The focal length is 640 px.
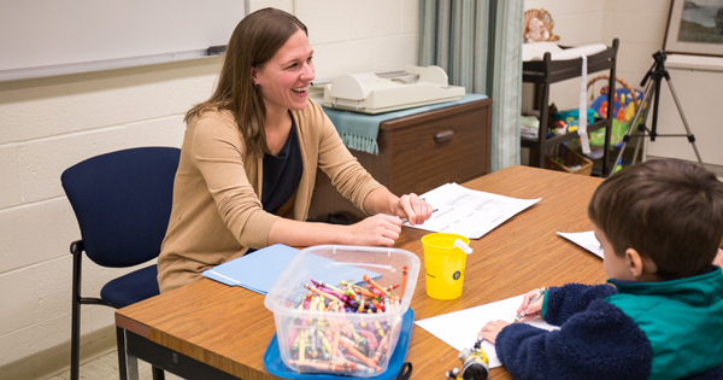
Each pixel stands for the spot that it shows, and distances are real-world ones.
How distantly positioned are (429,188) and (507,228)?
128 centimetres

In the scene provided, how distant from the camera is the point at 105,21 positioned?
2127 mm

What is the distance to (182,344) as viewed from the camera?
1.02 m

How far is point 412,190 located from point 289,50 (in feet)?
3.91

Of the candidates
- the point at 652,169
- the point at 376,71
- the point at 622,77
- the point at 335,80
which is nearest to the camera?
the point at 652,169

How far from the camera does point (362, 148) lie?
262cm

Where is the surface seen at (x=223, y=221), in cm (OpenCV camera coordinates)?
(-34, 8, 159)

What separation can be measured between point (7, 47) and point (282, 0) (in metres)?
1.11

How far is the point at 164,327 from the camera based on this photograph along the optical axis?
1056 millimetres

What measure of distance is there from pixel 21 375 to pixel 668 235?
213 centimetres

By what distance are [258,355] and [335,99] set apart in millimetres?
1869

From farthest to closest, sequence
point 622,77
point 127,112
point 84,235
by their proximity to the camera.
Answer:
point 622,77 > point 127,112 > point 84,235

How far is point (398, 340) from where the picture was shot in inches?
37.8

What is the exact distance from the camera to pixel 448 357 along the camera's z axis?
95cm

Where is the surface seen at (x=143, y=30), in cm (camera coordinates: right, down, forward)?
(-76, -55, 224)

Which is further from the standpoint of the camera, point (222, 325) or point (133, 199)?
point (133, 199)

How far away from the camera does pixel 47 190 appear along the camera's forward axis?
83.4 inches

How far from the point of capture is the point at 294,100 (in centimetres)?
169

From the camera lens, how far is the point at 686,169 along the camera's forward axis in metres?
0.86

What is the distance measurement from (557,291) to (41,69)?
1.71 m

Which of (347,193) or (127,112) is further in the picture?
(127,112)

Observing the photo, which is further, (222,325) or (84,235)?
(84,235)

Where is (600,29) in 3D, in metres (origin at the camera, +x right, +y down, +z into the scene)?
(1.84, -1.23, 4.96)
